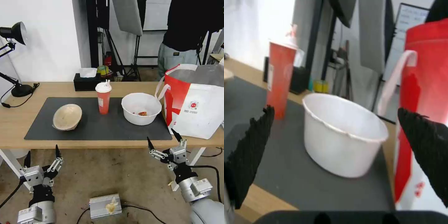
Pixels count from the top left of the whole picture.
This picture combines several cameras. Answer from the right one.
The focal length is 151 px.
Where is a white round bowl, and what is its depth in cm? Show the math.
Pixel: (342, 137)
Edges: (304, 115), (375, 156)
Apparent size = sqrt((375 - 304)^2 + (156 - 115)^2) = 82 px
True size: about 18.5 cm
Depth = focal length * true size / apparent size = 151 * 18.5 / 82 = 34.1 cm
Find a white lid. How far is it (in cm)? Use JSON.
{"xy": [287, 41], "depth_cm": 42.0}
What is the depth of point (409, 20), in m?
2.235
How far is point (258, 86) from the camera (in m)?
0.686
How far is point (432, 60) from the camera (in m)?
0.259
